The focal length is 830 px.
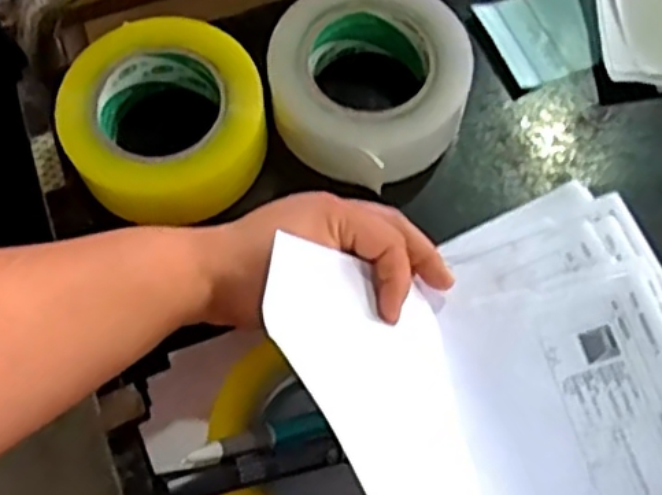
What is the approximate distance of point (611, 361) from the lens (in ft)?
1.549

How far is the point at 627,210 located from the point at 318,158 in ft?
0.645

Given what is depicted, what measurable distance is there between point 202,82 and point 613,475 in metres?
0.346

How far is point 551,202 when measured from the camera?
0.525 m

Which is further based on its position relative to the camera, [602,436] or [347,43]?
[347,43]

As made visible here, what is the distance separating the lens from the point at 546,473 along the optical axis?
46.4cm

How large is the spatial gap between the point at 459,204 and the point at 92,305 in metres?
0.251

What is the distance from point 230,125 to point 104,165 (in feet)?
0.258

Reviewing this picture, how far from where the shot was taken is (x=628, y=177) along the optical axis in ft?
1.758

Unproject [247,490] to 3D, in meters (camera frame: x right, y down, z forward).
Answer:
(-0.041, 0.119, 0.408)

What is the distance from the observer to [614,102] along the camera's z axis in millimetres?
558

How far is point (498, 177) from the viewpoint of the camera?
536 mm

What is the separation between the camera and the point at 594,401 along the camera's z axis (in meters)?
0.468

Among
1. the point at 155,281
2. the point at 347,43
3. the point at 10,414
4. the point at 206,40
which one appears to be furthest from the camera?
the point at 347,43

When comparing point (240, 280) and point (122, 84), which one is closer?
point (240, 280)

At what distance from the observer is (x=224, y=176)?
496 mm

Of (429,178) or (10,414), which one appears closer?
(10,414)

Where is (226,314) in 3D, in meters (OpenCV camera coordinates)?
(-0.055, 0.035, 0.434)

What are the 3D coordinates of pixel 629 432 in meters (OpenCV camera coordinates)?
(0.163, 0.101, 0.457)

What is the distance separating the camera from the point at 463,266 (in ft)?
1.660

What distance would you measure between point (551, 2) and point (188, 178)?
0.291 metres

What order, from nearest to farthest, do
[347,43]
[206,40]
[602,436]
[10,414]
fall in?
[10,414], [602,436], [206,40], [347,43]

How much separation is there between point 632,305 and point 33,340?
326mm
